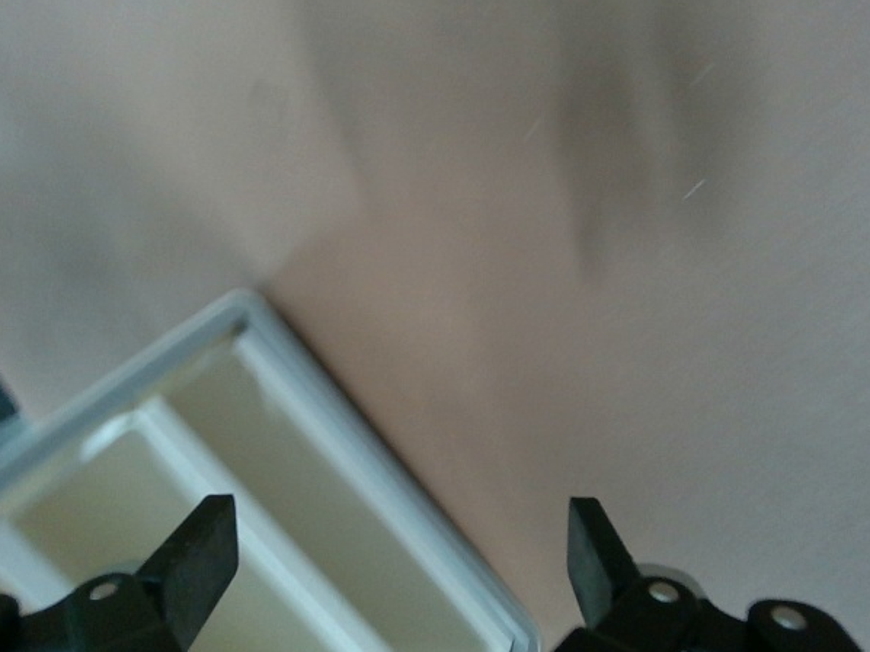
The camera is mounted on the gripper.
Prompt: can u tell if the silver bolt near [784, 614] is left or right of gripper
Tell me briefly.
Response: Right, no doubt.

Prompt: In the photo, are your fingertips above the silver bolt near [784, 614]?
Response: Yes.

